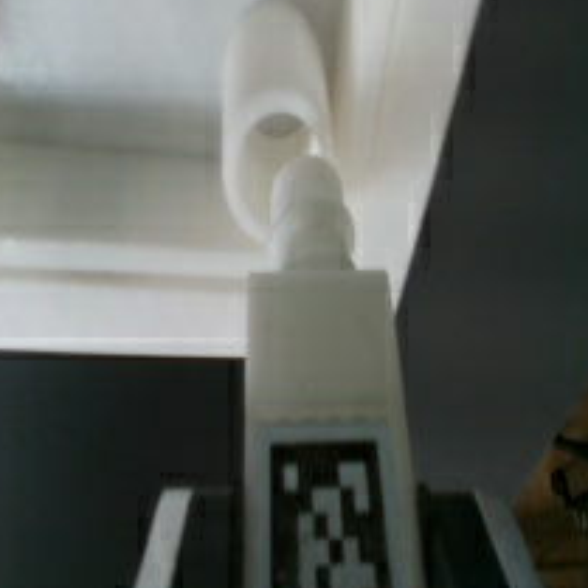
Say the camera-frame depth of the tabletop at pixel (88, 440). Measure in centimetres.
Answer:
22.5
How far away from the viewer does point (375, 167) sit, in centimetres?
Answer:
12.9
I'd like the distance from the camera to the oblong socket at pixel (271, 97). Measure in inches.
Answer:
4.5
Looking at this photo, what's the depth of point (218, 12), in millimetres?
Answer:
129
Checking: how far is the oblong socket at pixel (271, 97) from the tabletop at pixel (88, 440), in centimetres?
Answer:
16.4
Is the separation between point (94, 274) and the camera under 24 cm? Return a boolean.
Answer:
True
